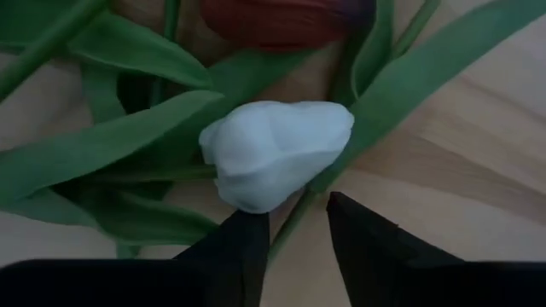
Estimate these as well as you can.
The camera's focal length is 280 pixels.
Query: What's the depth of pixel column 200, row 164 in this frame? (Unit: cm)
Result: 9.2 centimeters
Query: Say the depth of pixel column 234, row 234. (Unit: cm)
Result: 6.8 centimeters
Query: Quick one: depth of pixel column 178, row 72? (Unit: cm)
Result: 8.4 centimeters
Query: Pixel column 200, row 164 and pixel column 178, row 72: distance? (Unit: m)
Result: 0.030 meters
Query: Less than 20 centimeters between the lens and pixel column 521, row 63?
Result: yes
